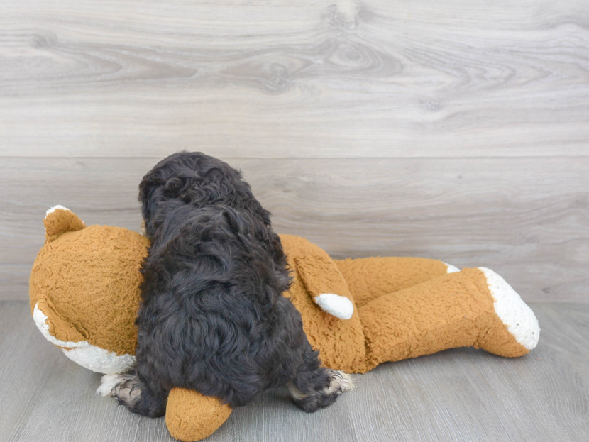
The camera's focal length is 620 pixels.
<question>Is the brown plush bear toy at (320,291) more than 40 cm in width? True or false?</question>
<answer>false</answer>
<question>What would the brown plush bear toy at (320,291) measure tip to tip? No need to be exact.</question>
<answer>60 cm</answer>
